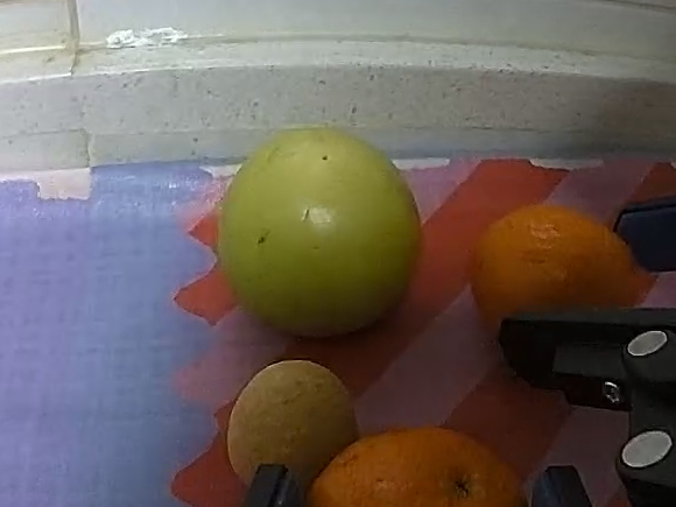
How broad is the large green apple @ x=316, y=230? Close to 4.6 centimeters.
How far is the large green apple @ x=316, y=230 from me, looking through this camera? It's 15.2 centimeters away.
